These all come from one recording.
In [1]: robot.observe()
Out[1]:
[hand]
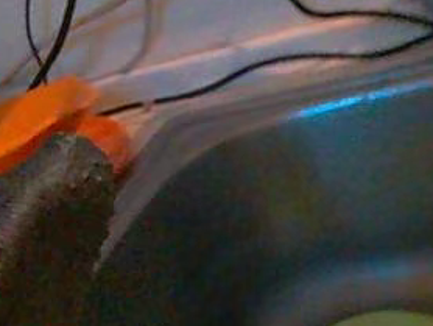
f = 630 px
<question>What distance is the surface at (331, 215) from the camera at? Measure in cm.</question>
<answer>49.9 centimetres</answer>
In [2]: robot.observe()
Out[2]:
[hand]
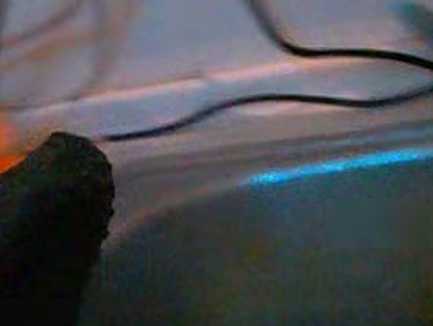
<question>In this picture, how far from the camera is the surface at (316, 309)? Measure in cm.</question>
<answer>40.2 centimetres</answer>
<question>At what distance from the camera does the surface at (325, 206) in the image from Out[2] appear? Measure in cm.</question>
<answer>38.3 centimetres</answer>
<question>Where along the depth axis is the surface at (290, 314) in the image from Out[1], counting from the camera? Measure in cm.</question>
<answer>49.5 centimetres</answer>
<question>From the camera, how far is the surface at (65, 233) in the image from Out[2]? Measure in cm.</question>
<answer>8.3 centimetres</answer>
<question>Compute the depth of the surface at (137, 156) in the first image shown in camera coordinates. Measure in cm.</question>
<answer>49.3 centimetres</answer>
